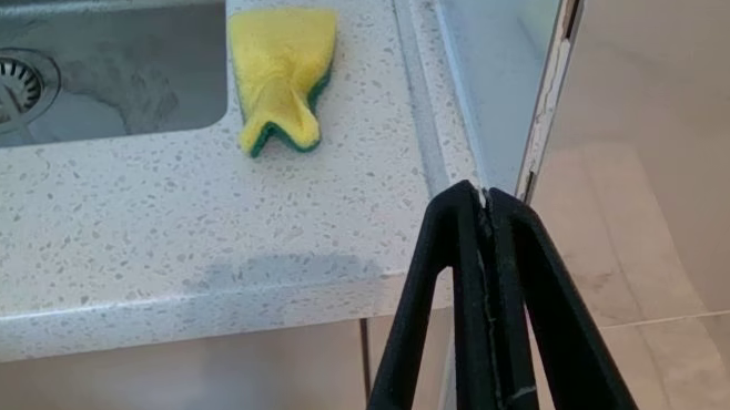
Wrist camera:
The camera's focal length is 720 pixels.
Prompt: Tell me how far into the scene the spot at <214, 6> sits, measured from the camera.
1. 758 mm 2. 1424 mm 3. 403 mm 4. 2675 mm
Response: 1

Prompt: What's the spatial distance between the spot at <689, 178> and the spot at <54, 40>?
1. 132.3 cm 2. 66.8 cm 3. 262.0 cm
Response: 2

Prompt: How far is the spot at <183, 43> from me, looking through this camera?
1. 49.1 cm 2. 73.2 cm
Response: 2

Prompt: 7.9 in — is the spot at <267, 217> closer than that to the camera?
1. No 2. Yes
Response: 1

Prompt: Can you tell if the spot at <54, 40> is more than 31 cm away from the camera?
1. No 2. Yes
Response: 2

